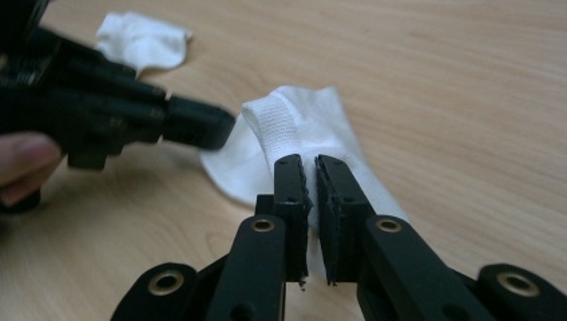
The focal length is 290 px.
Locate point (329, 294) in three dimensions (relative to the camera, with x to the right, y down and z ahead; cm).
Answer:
(2.2, 6.1, 13.2)

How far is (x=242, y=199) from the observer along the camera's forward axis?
0.549 ft

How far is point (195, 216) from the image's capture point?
170 mm

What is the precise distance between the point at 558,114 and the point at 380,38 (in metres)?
0.131

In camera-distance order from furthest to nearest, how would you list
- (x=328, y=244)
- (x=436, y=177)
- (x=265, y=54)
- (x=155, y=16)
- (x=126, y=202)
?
(x=155, y=16)
(x=265, y=54)
(x=126, y=202)
(x=436, y=177)
(x=328, y=244)

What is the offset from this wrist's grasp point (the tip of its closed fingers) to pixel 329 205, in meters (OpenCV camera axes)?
(0.005, 0.004, -0.028)

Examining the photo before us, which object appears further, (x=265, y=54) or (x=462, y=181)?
(x=265, y=54)

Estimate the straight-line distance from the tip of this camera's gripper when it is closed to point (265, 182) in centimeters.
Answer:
5.8

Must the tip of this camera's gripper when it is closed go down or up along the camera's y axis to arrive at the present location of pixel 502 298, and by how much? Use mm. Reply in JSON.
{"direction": "down", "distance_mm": 16}

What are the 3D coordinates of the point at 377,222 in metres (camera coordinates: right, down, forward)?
(0.023, 0.015, 0.070)

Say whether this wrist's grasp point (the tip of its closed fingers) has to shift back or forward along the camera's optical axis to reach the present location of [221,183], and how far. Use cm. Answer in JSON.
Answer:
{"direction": "forward", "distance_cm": 6.3}

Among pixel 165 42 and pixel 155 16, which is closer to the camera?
pixel 165 42

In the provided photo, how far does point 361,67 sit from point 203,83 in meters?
0.130

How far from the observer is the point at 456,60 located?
20.7 centimetres

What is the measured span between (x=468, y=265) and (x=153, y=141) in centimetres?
17.4

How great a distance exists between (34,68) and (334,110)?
0.514ft

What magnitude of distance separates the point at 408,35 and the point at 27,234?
1.015 feet

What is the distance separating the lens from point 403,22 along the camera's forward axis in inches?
9.73

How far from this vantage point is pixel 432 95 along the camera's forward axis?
0.628 ft

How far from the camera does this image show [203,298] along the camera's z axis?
5.8 centimetres

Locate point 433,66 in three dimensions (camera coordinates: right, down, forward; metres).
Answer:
(0.109, -0.069, 0.208)

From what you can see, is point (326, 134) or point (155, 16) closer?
point (326, 134)

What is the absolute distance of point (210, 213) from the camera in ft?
0.554

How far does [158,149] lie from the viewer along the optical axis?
0.683 ft

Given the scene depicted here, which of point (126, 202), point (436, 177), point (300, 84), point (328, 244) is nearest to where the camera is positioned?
point (328, 244)

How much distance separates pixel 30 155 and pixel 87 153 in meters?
0.025

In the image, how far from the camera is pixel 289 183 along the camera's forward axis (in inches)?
3.32
